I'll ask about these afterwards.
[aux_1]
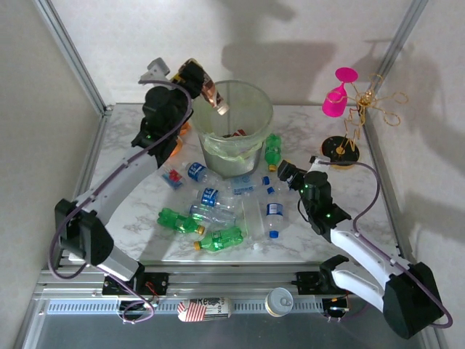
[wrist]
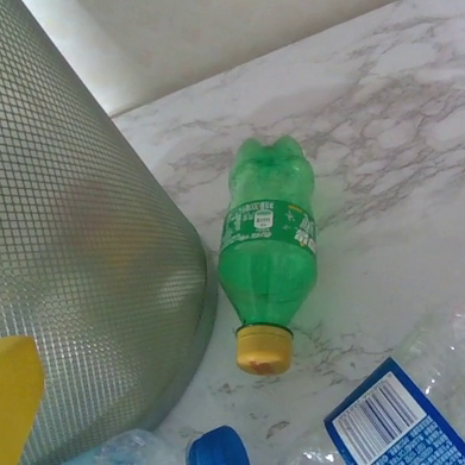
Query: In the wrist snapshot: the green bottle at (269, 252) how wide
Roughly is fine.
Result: I'd estimate 6 cm.
